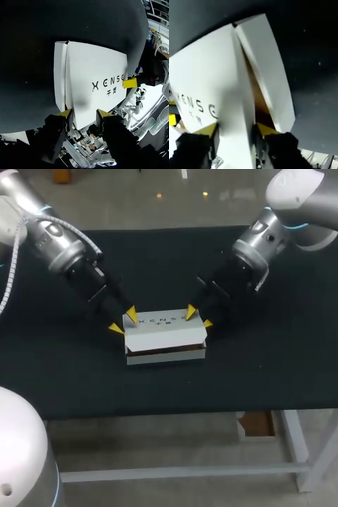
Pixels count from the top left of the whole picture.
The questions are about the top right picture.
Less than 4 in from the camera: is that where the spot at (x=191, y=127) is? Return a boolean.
False
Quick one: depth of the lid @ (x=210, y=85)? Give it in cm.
10 cm.
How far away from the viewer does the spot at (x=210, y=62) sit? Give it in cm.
9 cm.
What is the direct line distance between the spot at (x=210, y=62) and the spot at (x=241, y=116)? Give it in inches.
2 in.
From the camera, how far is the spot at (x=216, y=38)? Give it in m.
0.08 m.
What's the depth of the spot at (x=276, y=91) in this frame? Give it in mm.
104 mm.
